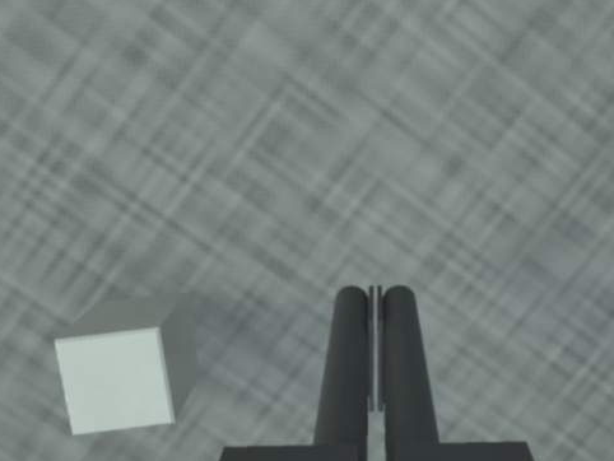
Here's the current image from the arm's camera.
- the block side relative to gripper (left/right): left
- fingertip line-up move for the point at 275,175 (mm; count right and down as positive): -30, -35
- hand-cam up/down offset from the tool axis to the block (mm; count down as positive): 10
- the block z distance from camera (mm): 160
